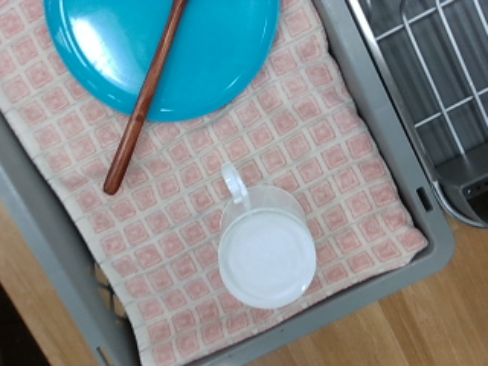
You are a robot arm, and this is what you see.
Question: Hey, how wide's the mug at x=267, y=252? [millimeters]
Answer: Best guess: 62 mm.

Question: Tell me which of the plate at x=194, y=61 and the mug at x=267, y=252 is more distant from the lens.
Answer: I think the plate.

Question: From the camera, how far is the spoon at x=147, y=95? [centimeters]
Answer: 35.6 cm.

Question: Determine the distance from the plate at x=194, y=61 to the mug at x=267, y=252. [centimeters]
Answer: I'd say 16.0 cm.

